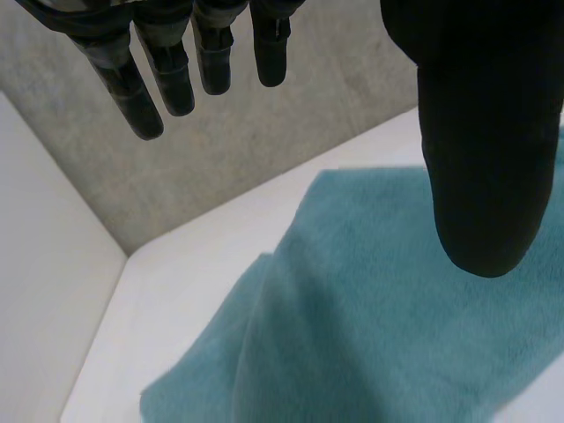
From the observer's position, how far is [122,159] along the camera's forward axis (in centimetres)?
67.4

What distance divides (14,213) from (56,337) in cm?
18.2

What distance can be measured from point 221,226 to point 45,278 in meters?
0.28

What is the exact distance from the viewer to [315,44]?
671mm

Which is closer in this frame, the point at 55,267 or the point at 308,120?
the point at 55,267

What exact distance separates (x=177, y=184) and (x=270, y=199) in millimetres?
205

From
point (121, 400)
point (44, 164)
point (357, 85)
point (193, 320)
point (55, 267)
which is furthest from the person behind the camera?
point (357, 85)

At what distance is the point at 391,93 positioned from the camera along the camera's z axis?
0.74 m

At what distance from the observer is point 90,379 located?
1.355ft

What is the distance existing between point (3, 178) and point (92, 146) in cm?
18.8

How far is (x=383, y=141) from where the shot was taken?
0.67m

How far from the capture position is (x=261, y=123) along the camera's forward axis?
2.309 ft

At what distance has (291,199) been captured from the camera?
62.3 cm

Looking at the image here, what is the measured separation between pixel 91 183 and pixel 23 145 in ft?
0.43

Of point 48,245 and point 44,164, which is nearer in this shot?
point 48,245

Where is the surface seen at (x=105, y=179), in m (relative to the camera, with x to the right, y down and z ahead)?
(-0.351, -0.070, 0.681)

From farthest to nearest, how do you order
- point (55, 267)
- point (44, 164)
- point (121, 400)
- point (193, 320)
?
point (44, 164) > point (55, 267) > point (193, 320) > point (121, 400)

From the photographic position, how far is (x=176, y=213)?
73.6 centimetres

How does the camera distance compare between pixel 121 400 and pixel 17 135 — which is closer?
pixel 121 400

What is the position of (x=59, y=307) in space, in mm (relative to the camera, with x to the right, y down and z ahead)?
(-302, 127, 464)

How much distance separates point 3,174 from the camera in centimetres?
49.1

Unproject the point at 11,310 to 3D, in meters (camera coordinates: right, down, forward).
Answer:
(-0.310, 0.110, 0.393)

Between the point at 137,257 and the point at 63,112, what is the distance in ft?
0.99
